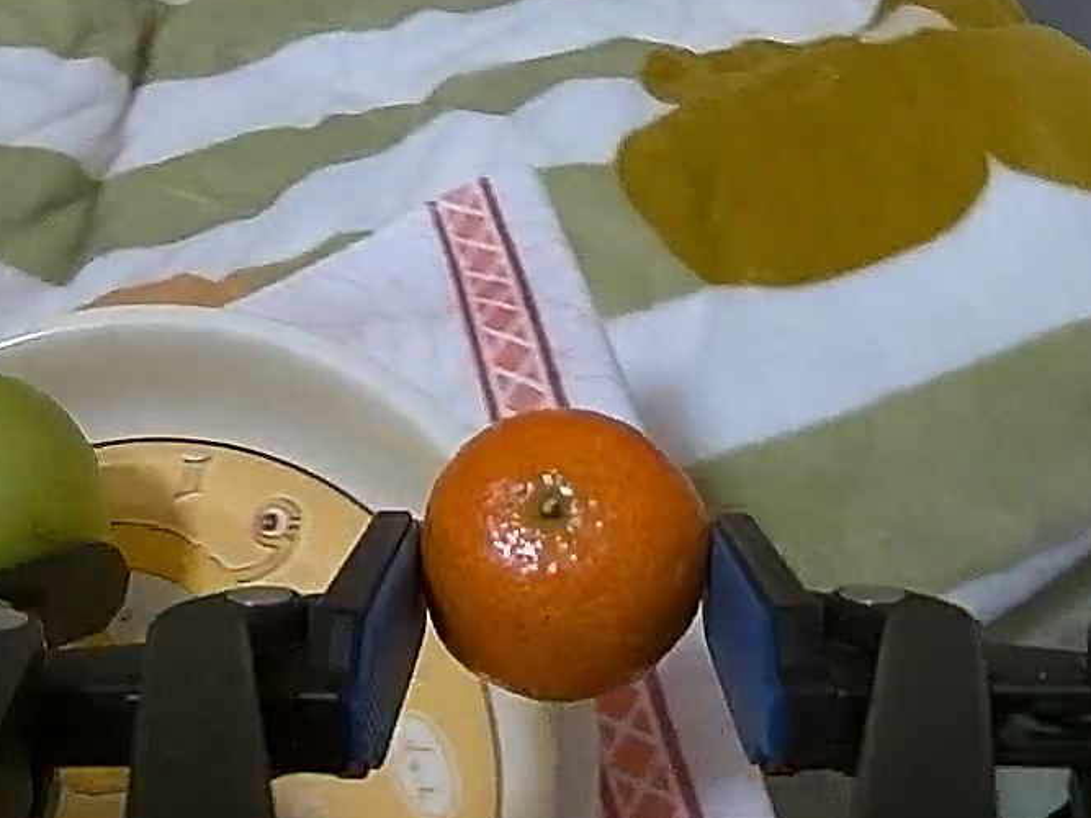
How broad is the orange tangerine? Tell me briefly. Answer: Maybe 3.3 cm.
